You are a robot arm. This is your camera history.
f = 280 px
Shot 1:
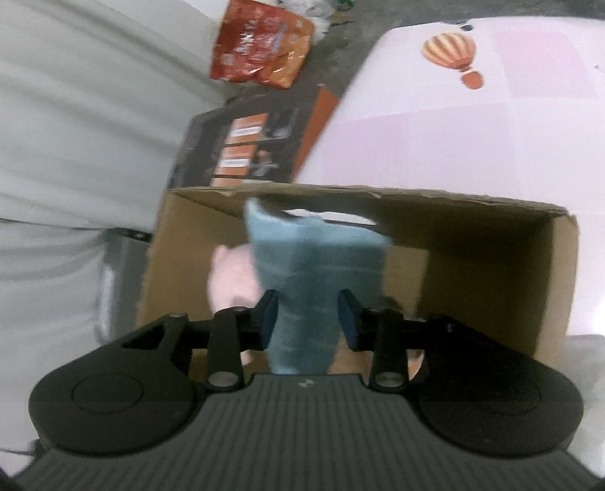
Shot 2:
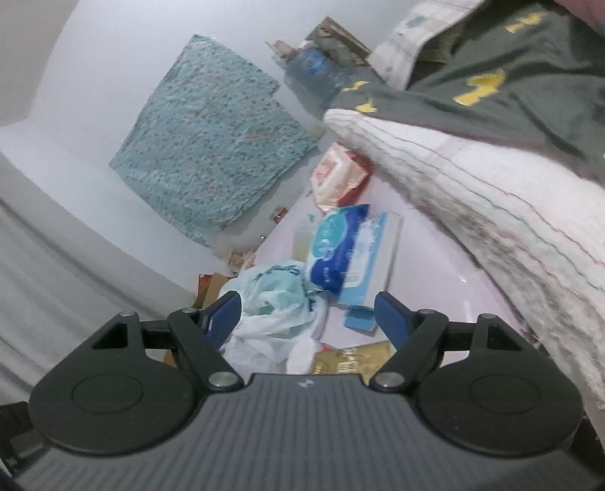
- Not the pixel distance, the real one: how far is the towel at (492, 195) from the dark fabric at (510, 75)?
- 22.9 cm
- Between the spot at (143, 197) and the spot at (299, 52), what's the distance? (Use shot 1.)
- 100.7 cm
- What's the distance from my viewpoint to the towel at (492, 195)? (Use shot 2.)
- 20.1 cm
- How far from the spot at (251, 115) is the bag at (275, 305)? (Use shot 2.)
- 180.0 cm
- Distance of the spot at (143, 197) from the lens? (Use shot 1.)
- 118.0 cm
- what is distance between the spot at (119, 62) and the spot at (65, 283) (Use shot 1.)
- 107.3 cm
